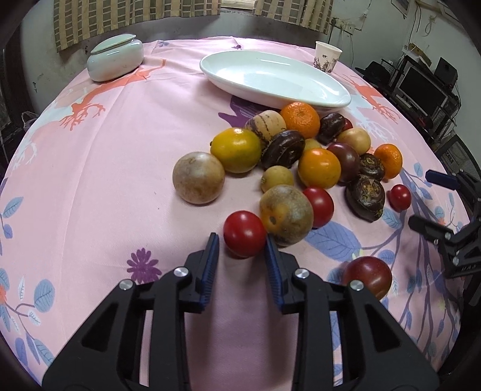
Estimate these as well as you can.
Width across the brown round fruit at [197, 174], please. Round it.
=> Somewhere near 4 centimetres.
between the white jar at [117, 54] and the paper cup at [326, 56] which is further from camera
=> The paper cup, it's more distant.
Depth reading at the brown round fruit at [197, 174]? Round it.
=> It's 12 centimetres away.
